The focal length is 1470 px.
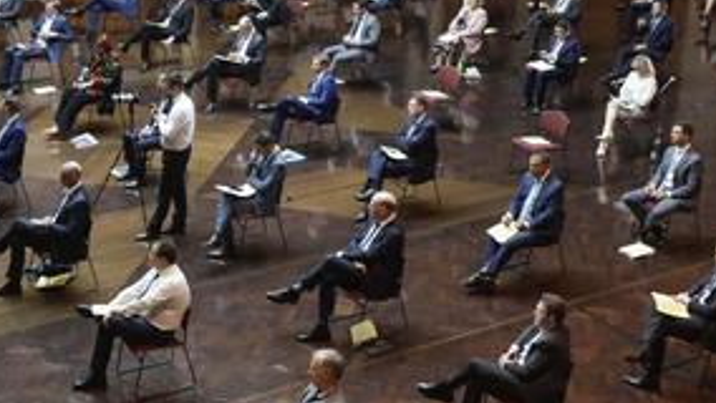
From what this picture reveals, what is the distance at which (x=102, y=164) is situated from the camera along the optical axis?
50.3 feet

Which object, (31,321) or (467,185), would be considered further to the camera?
(467,185)

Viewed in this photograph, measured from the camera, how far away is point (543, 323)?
9547 mm

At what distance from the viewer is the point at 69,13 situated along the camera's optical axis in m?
20.4

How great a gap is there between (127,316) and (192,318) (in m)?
1.61

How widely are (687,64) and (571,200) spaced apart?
6480 millimetres

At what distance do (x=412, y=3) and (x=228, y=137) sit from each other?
7900 mm

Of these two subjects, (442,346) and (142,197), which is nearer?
(442,346)

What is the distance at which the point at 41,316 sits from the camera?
11730 mm

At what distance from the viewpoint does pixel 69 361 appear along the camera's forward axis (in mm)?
10962

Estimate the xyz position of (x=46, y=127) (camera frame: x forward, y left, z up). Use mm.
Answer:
(16482, 3468, 824)

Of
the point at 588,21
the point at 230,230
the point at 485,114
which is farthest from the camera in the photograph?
the point at 588,21

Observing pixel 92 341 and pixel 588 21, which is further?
pixel 588 21

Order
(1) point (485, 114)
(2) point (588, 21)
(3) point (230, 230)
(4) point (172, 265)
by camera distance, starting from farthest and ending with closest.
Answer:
(2) point (588, 21)
(1) point (485, 114)
(3) point (230, 230)
(4) point (172, 265)

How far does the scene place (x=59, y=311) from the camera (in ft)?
38.8

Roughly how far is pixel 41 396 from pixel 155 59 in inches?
381

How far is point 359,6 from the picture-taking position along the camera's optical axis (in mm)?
19829

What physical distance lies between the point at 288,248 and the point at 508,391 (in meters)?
4.04

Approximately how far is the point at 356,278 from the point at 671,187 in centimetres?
375

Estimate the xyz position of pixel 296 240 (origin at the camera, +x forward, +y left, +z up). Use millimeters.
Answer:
(13463, 565, -359)

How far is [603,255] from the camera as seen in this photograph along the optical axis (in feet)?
44.1

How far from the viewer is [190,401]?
34.1ft

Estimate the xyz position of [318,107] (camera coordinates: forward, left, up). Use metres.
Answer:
(15.68, 0.41, 1.00)
